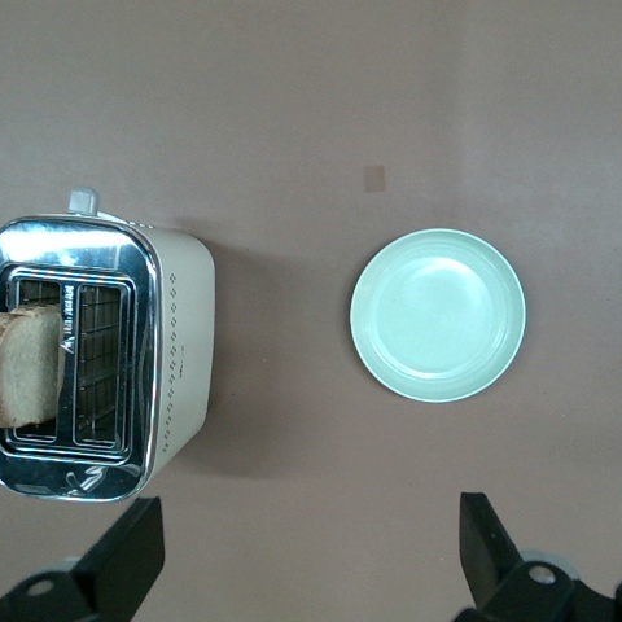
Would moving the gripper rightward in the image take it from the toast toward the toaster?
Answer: yes
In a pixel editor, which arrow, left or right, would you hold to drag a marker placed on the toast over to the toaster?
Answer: right
